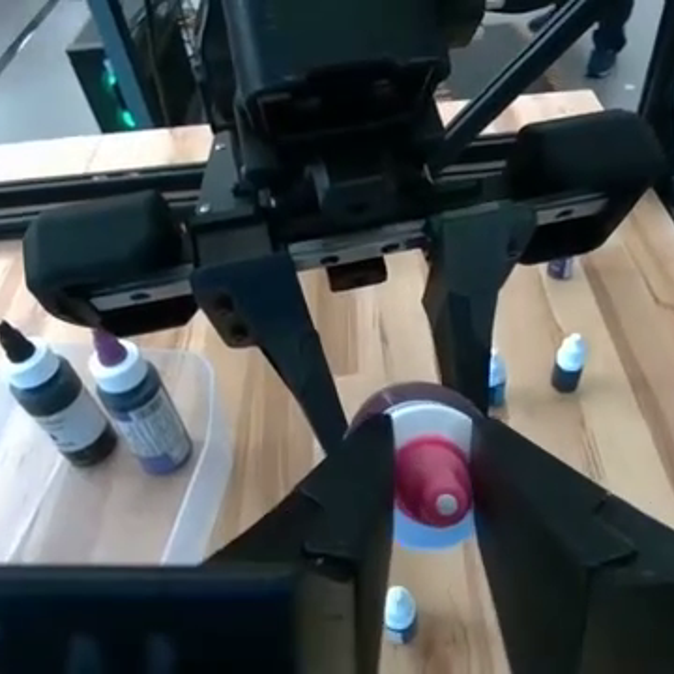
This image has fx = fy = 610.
(1) A gripper sweeps horizontally across the image from the left edge to the right edge. Which does it pass first, the bottle at pixel (47, 390) or the white cap at pixel (401, 601)?
Solution: the bottle
(2) If the bottle at pixel (47, 390) were moved to the other side of the white cap at pixel (401, 601), which way would it travel in the picture, left or right?
Solution: right
